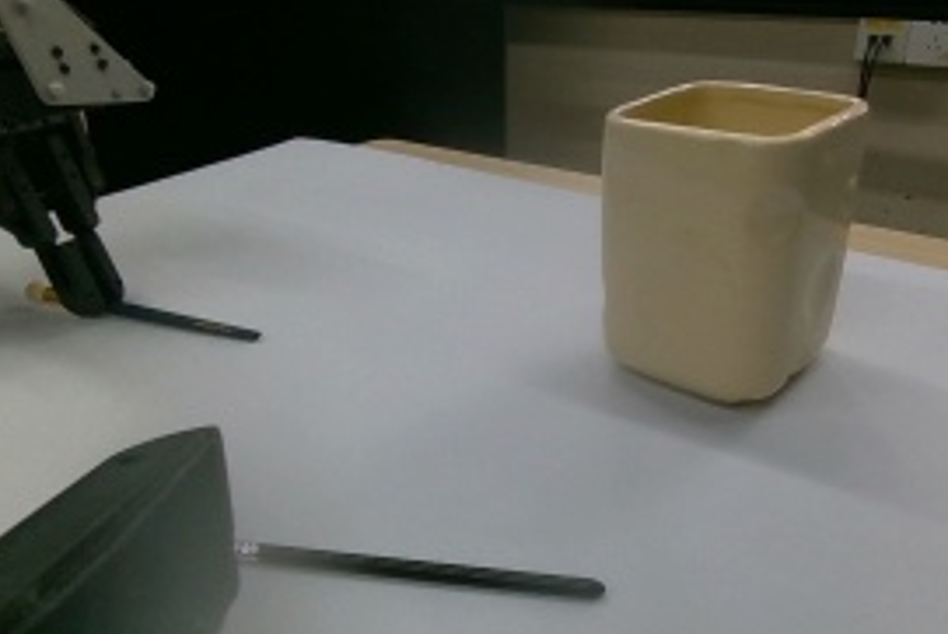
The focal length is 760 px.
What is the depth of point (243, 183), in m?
0.613
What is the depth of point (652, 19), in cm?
153.2
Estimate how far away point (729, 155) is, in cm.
25.6
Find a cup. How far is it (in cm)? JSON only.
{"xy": [729, 152], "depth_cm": 25.5}
